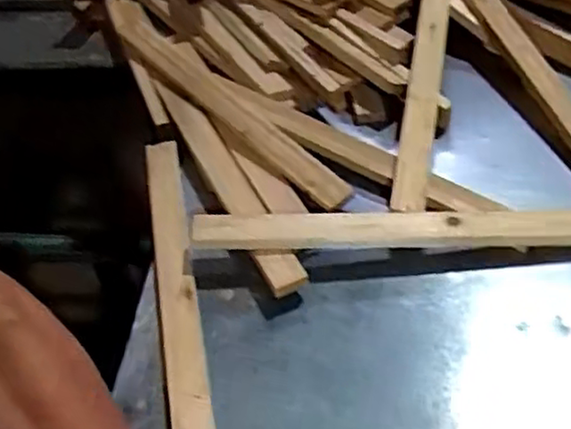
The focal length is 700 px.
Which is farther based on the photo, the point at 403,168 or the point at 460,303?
the point at 403,168

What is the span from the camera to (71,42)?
1.244 meters

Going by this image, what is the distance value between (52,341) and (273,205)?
0.426m

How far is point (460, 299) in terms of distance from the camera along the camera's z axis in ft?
2.453

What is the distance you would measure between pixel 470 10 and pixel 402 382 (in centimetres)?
60.3

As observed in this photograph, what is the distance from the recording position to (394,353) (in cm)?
71.1

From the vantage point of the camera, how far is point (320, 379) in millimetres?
697

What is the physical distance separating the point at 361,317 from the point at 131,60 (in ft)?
1.775

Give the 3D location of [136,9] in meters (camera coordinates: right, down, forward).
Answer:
(-0.251, -0.347, 1.201)

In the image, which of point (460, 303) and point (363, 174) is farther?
point (363, 174)

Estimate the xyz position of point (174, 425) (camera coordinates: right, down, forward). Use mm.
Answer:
(-106, 202, 661)

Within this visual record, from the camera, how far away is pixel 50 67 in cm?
120.5

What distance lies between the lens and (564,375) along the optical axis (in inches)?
26.67

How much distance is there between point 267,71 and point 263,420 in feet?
1.757

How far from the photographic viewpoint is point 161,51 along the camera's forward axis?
3.450 feet

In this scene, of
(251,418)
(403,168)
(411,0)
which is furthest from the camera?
(411,0)

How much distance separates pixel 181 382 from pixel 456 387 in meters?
0.274

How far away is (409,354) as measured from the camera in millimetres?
708

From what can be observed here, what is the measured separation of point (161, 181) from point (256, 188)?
0.129 metres

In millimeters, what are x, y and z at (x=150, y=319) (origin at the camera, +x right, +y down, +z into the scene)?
(-147, 115, 756)

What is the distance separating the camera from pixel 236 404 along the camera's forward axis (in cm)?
67.9

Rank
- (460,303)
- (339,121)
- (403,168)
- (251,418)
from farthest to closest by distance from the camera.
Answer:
(339,121), (403,168), (460,303), (251,418)
